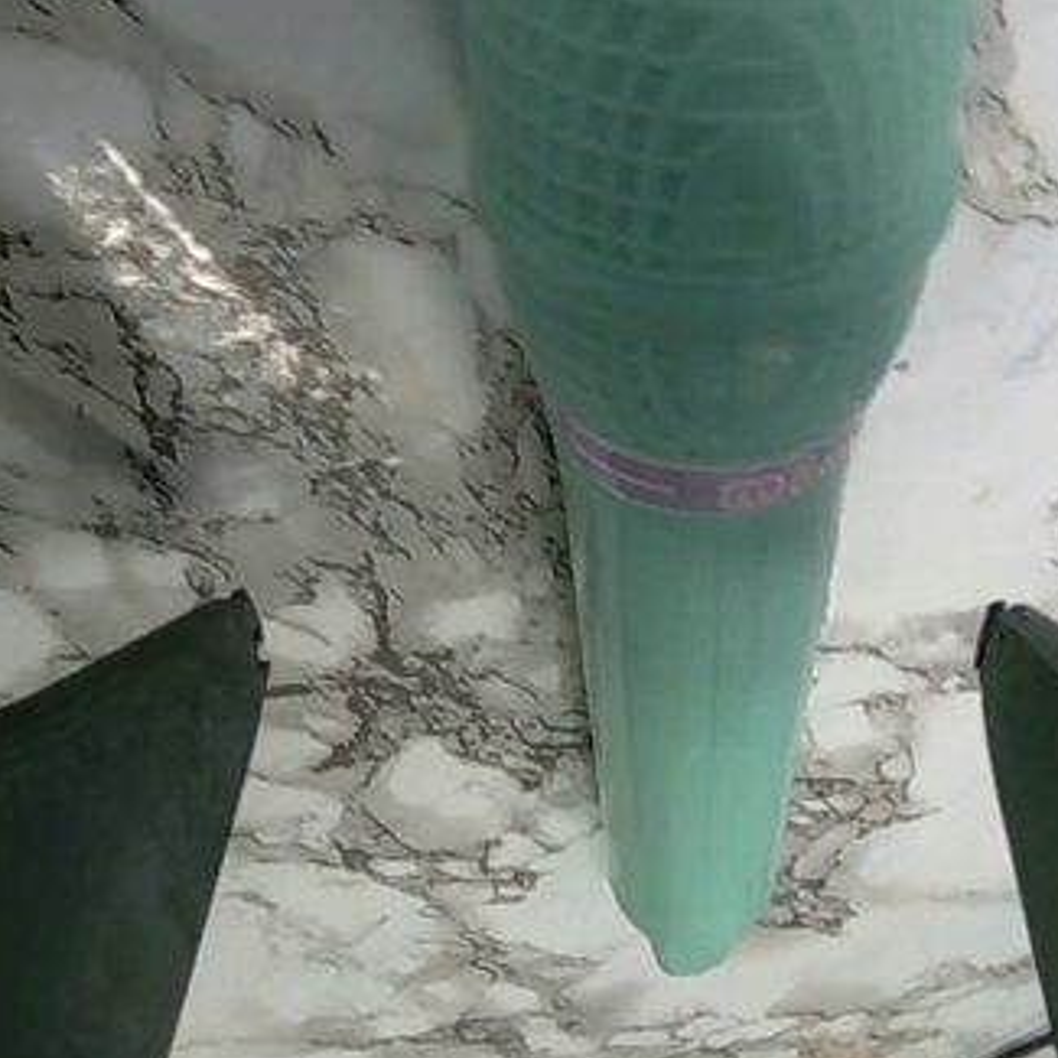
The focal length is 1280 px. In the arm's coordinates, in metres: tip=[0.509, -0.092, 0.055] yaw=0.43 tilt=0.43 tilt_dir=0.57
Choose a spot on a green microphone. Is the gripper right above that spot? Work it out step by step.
Green microphone: at (714, 327)
Where the gripper would land: (598, 594)
Error right in the picture ≈ 0.007 m
Error up in the picture ≈ 0.051 m
Picture right, in the arm's axes = (cos(yaw), sin(yaw)) = (cos(0.43), sin(0.43)) = (0.909, 0.417)
Picture up, in the arm's axes = (-sin(yaw), cos(yaw)) = (-0.417, 0.909)
Move = error right * picture right + error up * picture up = 0.007 * (0.909, 0.417) + 0.051 * (-0.417, 0.909) = (-0.015, 0.049) m
Target = tip + move = (0.509, -0.092) + (-0.015, 0.049) = (0.494, -0.043) m
Distance to move = sqrt((-0.015)^2 + 0.049^2) = 0.051 m
Lined up (within 0.02 m)? 0.051 >= 0.02, so no
